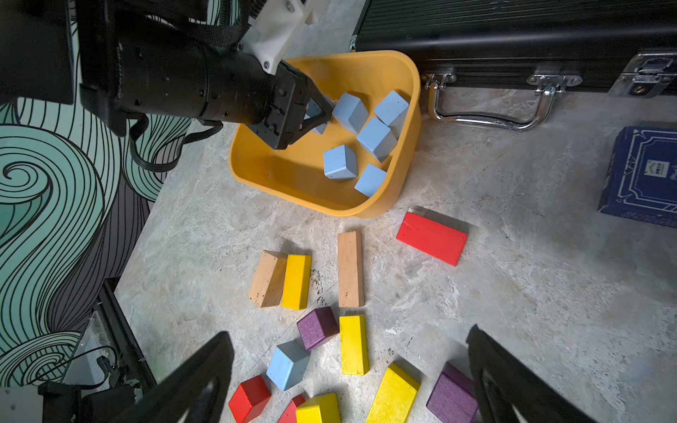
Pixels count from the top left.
Left or right of the gripper: the yellow tub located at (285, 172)?
Answer: left
The close yellow block located at (398, 390): left or right of the hand?
Answer: right
Where does the close yellow block located at (398, 390) lie vertically with respect to the gripper's line of approach, according to the wrist camera? (Unit: centimeters) Count down as positive.
Answer: +13.9
Estimate how much forward motion is left before the fingertips draw level with the close yellow block located at (398, 390). (Unit: centimeters)
Answer: 5.9
How far away is the red wooden block located at (440, 241) from the hand's fingertips? (Unit: centimeters)
Answer: 15.7
What is the forward (approach-axis) distance from the jaw tips to the yellow tub? (Unit: centimeters)
Answer: 27.0
Distance of the blue cube located at (290, 359) from the gripper fingertips? (Unit: centimeters)
Answer: 19.1
